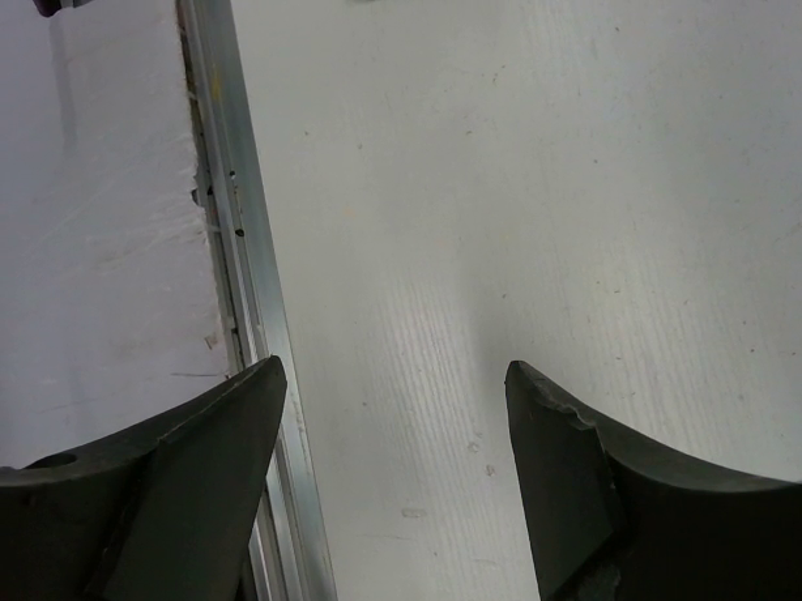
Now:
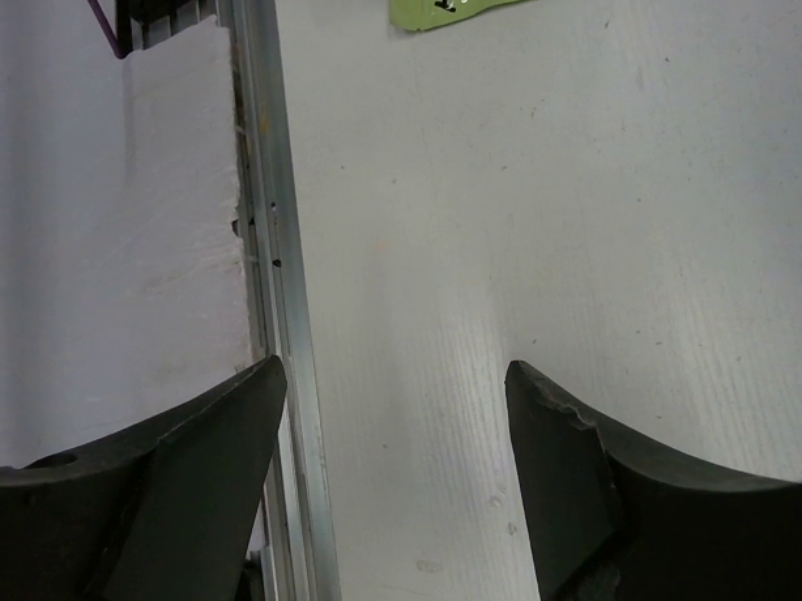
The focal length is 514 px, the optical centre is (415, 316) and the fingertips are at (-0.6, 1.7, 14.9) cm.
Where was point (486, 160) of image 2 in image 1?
[451, 125]
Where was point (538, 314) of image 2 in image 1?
[507, 270]
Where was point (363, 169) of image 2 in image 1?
[328, 135]
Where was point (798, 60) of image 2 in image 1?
[731, 32]
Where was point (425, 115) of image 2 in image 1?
[389, 81]
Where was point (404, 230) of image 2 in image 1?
[372, 195]
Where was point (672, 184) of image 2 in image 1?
[624, 146]
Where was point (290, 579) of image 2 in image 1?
[274, 542]
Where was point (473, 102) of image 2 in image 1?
[436, 68]
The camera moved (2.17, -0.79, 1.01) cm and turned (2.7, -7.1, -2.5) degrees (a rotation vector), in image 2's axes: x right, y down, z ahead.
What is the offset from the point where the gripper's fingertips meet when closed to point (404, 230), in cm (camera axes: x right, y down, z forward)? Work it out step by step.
Same point in image 1: (372, 195)
Lens distortion: small
Without the rotation = (372, 195) rotated by (-2.7, 7.1, 2.5) degrees = (441, 220)
Shift in x = 441 − 404 = 37 px
Pixels from centre = 441 − 415 = 26 px
Depth = (focal length × move right − pixels from centre × move ahead) / shift = (514 × 2.17 − 26 × 1.01) / 37 = (1115.38 − 26.26) / 37 = 1089.12 / 37 = 29.4 cm
Right of the camera = (x − centre x) × depth / focal length = (404 − 415) × 29.4 / 514 = -0.6 cm
Down from the camera = (y − centre y) × depth / focal length = (230 − 316) × 29.4 / 514 = -4.9 cm
From the fingertips = (right, down, depth) − fingertips = (-0.6, -4.9, 29.4) − (-0.6, 1.7, 14.9) = (0.0, -6.6, 14.5) cm
Between the fingers? no
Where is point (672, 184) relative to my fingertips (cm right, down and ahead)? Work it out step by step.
Same point in image 1: (624, 146)
Lens distortion: small
Without the rotation = (624, 146) rotated by (-2.7, 7.1, 2.5) degrees = (706, 174)
Shift in x = 706 − 672 = 34 px
Pixels from centre = 706 − 415 = 291 px
Depth = (focal length × move right − pixels from centre × move ahead) / shift = (514 × 2.17 − 291 × 1.01) / 34 = (1115.38 − 293.91) / 34 = 821.47 / 34 = 24.2 cm
Right of the camera ≈ 12.2 cm
Down from the camera ≈ -6.3 cm
From the fingertips = (right, down, depth) − fingertips = (12.2, -6.3, 24.2) − (-0.6, 1.7, 14.9) = (12.8, -8.0, 9.3) cm
Between the fingers? no
